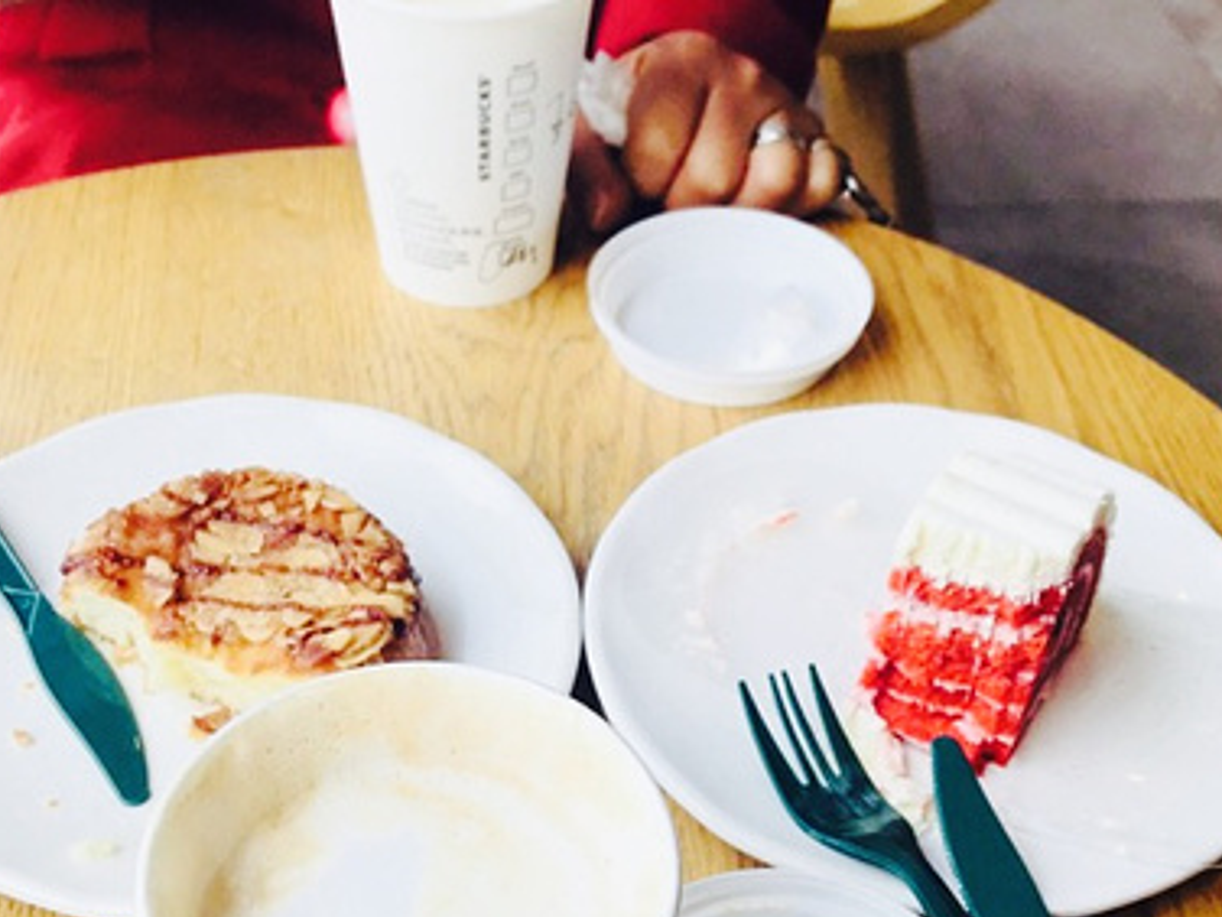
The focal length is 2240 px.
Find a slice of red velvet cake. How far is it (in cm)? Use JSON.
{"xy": [986, 603], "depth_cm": 58.2}
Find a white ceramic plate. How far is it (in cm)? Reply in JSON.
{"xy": [4, 720], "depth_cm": 57.4}
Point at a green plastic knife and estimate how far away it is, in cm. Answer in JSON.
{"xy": [27, 599], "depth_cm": 59.8}
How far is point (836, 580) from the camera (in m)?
0.64
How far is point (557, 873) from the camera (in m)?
0.47
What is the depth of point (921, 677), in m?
0.59
